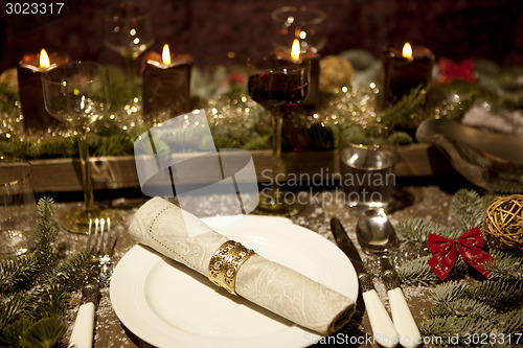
1. Let's figure out how wide the wine glass @ column 80, row 112 is. Answer in a sentence.
The wine glass @ column 80, row 112 measures 6.9 cm across.
2. Longest dimension, the cream linen napkin vs the red ribbon bow @ column 464, row 250: which is greater? Answer in a sentence.
Looking at the cream linen napkin and the red ribbon bow @ column 464, row 250, the one that is larger in reality is the cream linen napkin.
3. I'm curious how long the lit candle @ column 35, row 88 is. Answer in a sentence.
The overall length of the lit candle @ column 35, row 88 works out to 10.3 cm.
4. Between the lit candle @ column 35, row 88 and the red ribbon bow @ column 464, row 250, which is at greater depth? Answer in a sentence.
Given the lit candle @ column 35, row 88 and the red ribbon bow @ column 464, row 250, the farther one from the lens is the lit candle.
5. Estimate the cream linen napkin's real width, not how big it looks in the image. Answer in a sentence.
The cream linen napkin is roughly 4.2 cm across.
6. How long is the wine glass @ column 80, row 112, measured along its longest visible side? Answer in a sentence.
From one end to the other, the wine glass @ column 80, row 112 is roughly 19.7 cm.
7. The cream linen napkin or the wine glass @ column 80, row 112, farther from camera? Answer in a sentence.
Given the cream linen napkin and the wine glass @ column 80, row 112, the farther one from the lens is the wine glass.
